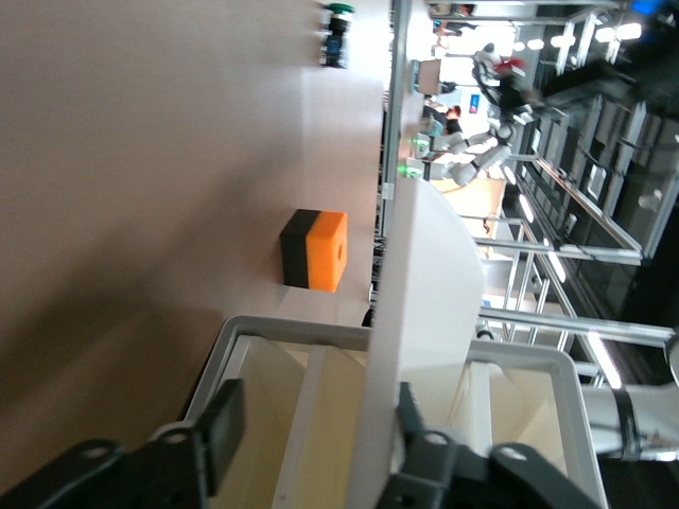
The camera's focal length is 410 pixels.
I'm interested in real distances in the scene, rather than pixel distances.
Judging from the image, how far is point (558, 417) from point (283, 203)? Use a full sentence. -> A string stretched from point (558, 417) to point (283, 203) would measure 34.3 cm.
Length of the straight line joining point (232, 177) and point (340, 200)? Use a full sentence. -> The distance of point (232, 177) from point (340, 200) is about 44.5 cm.
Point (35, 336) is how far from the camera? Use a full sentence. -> Point (35, 336) sits 18.0 cm from the camera.
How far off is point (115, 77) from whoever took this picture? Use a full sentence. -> The scene depth at point (115, 77) is 20.7 cm.
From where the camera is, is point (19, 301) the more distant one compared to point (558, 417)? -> no
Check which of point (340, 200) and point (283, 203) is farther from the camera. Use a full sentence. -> When point (340, 200) and point (283, 203) are compared by camera distance, the farther is point (340, 200).
